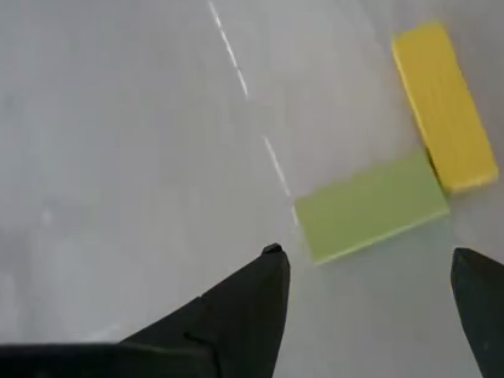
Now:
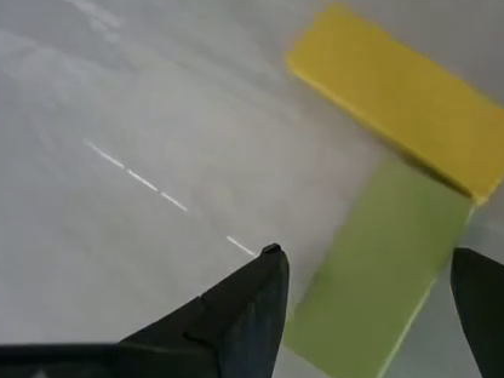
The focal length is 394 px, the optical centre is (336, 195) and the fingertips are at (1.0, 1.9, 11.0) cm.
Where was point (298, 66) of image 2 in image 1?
[399, 50]
